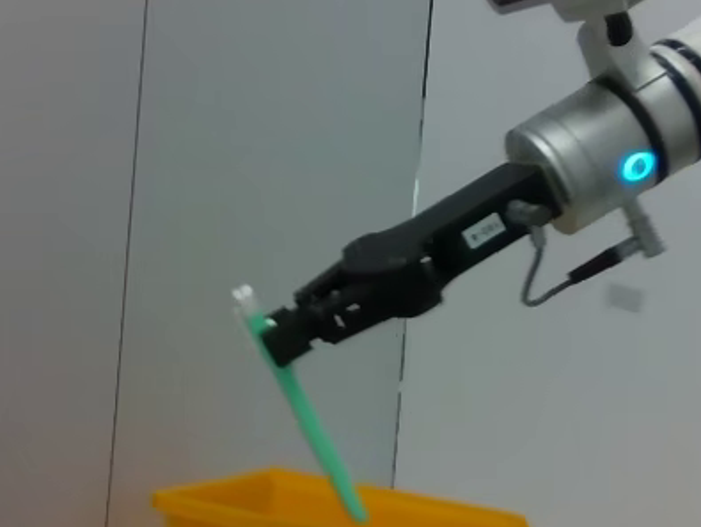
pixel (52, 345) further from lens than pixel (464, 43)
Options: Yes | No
No
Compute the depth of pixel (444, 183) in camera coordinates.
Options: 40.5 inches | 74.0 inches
40.5 inches
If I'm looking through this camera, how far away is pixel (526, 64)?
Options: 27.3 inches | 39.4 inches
39.4 inches
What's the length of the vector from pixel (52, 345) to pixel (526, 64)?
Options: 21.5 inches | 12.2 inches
21.5 inches
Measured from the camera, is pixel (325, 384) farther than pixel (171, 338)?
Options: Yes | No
Yes
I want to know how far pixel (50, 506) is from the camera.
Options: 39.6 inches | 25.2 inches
25.2 inches
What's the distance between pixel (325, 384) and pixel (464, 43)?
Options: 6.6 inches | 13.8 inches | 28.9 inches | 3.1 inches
13.8 inches
